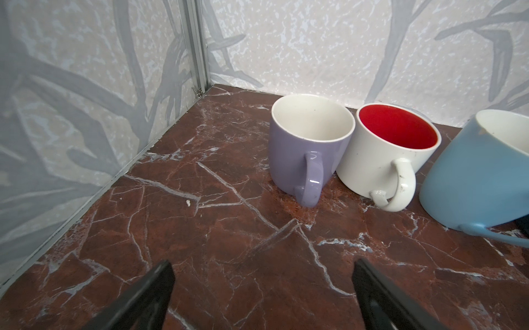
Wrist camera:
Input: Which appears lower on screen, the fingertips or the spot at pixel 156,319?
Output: The spot at pixel 156,319 is lower in the picture.
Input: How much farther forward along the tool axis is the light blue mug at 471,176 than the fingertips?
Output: Something like 8.4 cm.
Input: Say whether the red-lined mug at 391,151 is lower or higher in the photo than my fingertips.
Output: The red-lined mug at 391,151 is higher in the photo.
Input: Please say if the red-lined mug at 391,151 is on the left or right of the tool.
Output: I'd say right.
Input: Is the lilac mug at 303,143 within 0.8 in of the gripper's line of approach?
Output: No.
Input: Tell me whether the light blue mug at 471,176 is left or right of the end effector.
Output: It's right for the light blue mug at 471,176.
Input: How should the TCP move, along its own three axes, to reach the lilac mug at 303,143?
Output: Go 3.8 cm right, 2.8 cm up and 9.5 cm forward.
